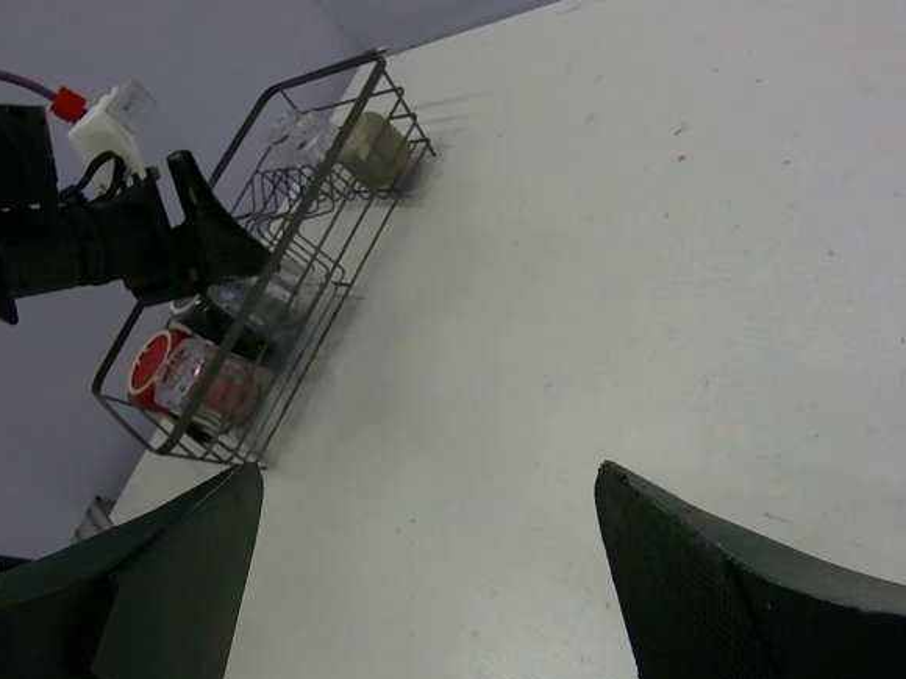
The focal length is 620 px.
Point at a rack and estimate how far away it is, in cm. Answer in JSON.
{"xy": [330, 211], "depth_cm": 72.2}
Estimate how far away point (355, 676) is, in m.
0.41
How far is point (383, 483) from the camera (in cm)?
46.9
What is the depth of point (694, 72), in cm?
44.3
